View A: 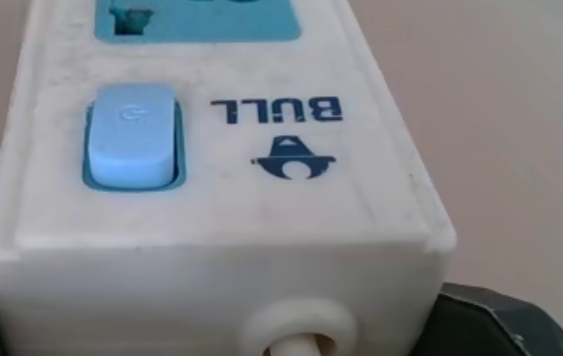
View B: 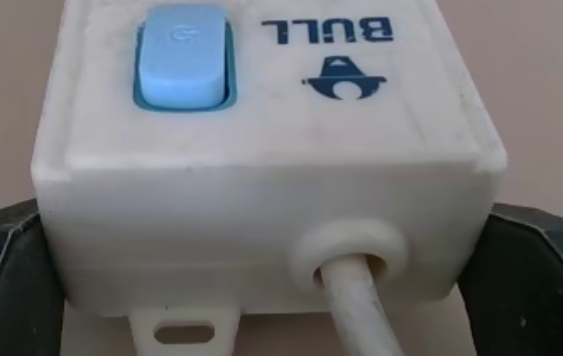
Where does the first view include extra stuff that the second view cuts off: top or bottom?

Top

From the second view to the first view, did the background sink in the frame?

Yes

